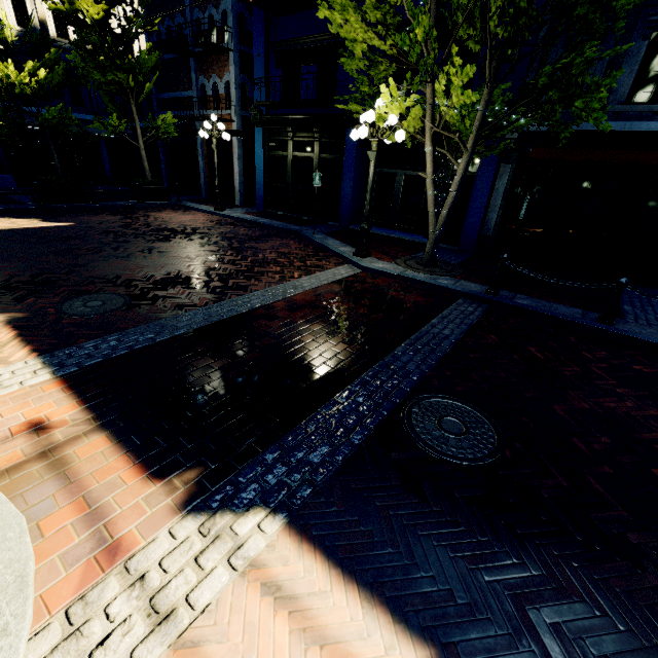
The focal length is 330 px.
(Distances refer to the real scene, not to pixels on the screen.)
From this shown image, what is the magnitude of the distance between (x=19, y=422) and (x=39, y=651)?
2101 mm

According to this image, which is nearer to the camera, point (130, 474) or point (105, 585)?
point (105, 585)

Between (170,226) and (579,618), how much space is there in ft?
42.9

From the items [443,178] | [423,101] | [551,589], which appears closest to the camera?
[551,589]

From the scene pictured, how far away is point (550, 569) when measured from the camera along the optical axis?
226 centimetres

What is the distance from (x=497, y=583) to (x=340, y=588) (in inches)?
40.8

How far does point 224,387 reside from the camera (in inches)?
148

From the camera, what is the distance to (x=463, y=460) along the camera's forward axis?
3.06m

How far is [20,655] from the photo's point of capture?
1.65 m

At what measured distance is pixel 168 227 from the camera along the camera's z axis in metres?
11.4

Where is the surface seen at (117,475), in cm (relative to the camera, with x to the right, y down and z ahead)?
(-169, 118, 264)

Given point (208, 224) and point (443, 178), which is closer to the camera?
point (443, 178)

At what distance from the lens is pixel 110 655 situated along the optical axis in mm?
1703

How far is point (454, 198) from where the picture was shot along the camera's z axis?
8.00 metres

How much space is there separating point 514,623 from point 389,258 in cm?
834

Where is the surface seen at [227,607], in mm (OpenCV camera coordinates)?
(-595, 1634, 1933)

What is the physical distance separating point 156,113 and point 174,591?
24008 millimetres

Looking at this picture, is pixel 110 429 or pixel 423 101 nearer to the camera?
pixel 110 429

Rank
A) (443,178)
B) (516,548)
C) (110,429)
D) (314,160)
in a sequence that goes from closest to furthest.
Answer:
(516,548) → (110,429) → (443,178) → (314,160)

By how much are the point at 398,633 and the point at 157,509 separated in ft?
5.87

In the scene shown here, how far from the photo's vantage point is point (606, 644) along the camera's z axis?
1.92 m

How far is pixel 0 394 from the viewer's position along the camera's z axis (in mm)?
3367

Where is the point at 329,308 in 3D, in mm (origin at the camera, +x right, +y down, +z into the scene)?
(9, -368, 6043)
